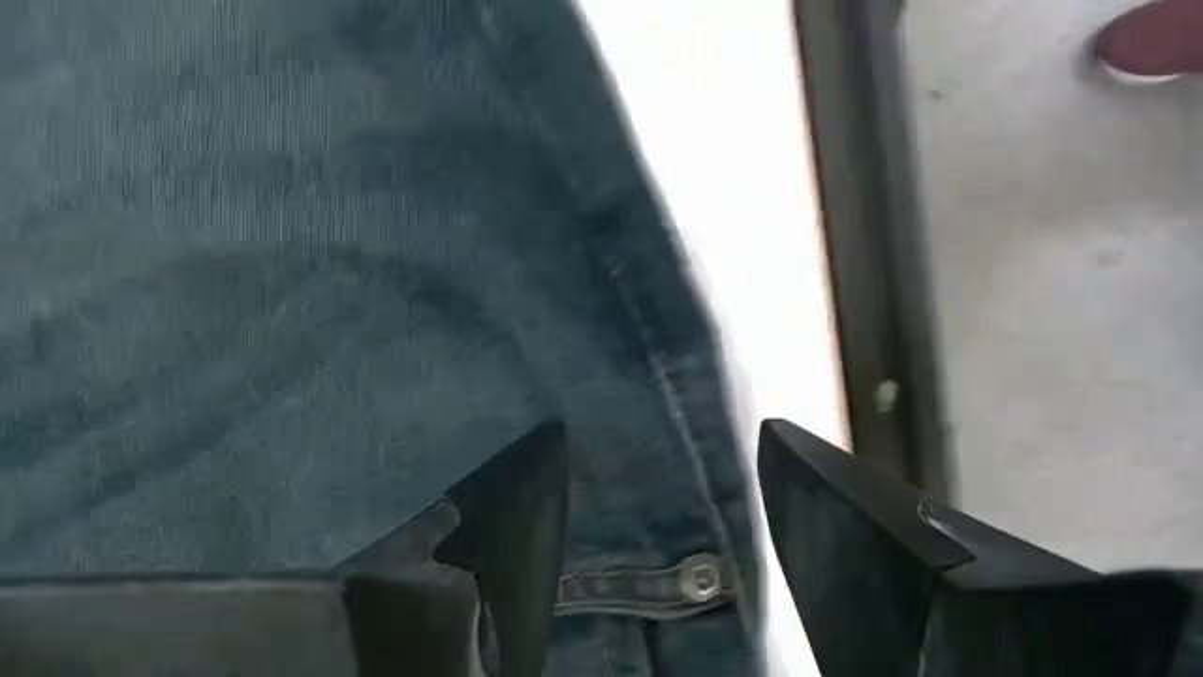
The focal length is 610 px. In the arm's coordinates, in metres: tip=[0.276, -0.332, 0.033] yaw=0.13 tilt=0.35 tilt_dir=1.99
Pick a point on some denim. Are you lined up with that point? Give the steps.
Denim: at (344, 273)
Spot straight below the gripper: (664, 431)
Offset right in the picture ≈ -0.075 m
Offset up in the picture ≈ 0.036 m
Picture right, in the arm's axes = (cos(yaw), sin(yaw)) = (cos(0.13), sin(0.13)) = (0.992, 0.130)
Picture up, in the arm's axes = (-sin(yaw), cos(yaw)) = (-0.130, 0.992)
Move = offset right × picture right + offset up × picture up = -0.075 × (0.992, 0.130) + 0.036 × (-0.130, 0.992) = (-0.079, 0.026) m
Target = tip + move = (0.276, -0.332) + (-0.079, 0.026) = (0.197, -0.306) m
Distance to move = √((-0.079)² + 0.026²) = 0.083 m
Lined up (within 0.02 m)? 0.083 ≥ 0.02, so no
